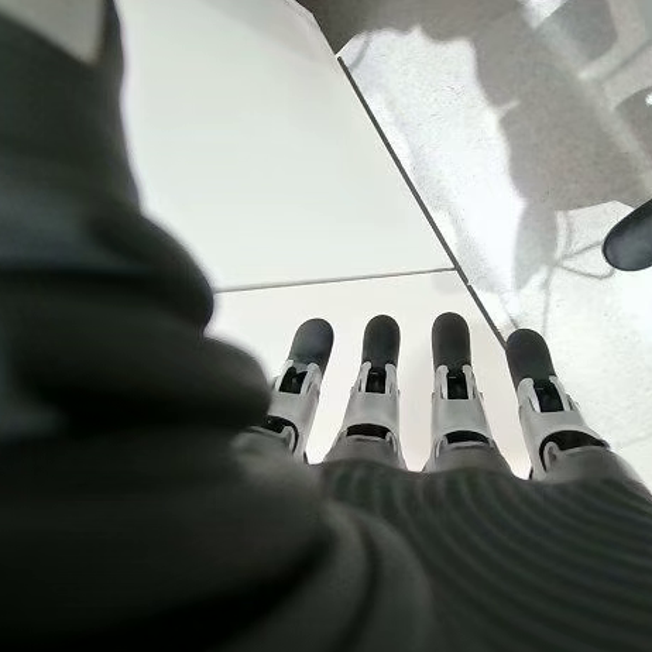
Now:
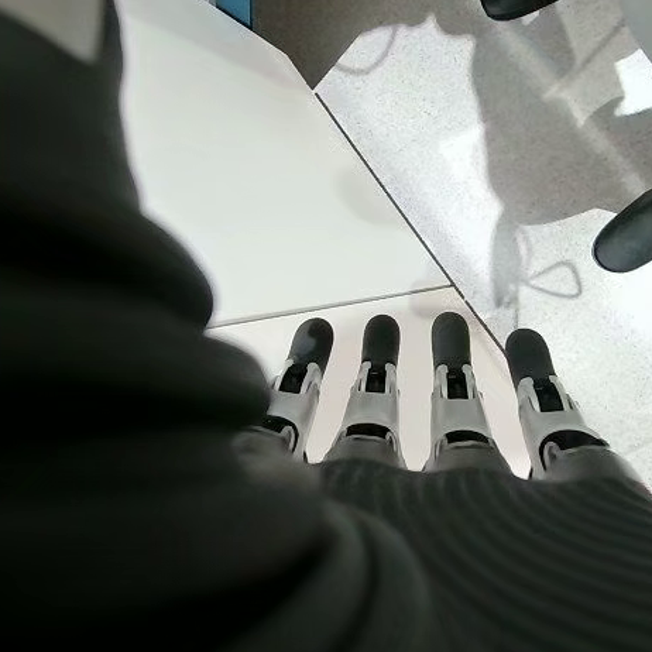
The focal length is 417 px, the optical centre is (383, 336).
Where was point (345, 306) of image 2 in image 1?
[338, 284]
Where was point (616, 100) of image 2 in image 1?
[646, 90]
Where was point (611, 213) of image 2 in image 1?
[627, 208]
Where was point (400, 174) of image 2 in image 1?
[417, 149]
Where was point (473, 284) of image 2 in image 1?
[479, 269]
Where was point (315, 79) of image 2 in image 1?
[339, 41]
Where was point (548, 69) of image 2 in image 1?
[579, 52]
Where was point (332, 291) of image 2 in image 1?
[327, 267]
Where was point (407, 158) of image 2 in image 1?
[425, 134]
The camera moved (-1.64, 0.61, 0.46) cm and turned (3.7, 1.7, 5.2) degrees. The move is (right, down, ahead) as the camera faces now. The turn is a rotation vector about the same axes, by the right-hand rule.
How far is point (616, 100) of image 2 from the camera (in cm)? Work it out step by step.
Match in image 1: (646, 90)
Lens distortion: small
Without the rotation = (646, 90) rotated by (-3.7, -1.7, -5.2) degrees = (599, 108)
Shift in x = 599 − 616 = -17 px
Pixels from centre = 599 − 383 = 216 px
Depth = (focal length × move right − pixels from centre × move ahead) ÷ shift = (417 × (-1.64) − 216 × 0.46) ÷ (-17) = (-683.88 − 99.36) ÷ (-17) = -783.24 ÷ (-17) = 46.1 cm
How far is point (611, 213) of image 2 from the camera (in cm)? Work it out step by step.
Match in image 1: (627, 208)
Lens distortion: small
Without the rotation = (627, 208) rotated by (-3.7, -1.7, -5.2) degrees = (595, 219)
Shift in x = 595 − 611 = -16 px
Pixels from centre = 595 − 383 = 212 px
Depth = (focal length × move right − pixels from centre × move ahead) ÷ shift = (417 × (-1.64) − 212 × 0.46) ÷ (-16) = (-683.88 − 97.52) ÷ (-16) = -781.4 ÷ (-16) = 48.8 cm
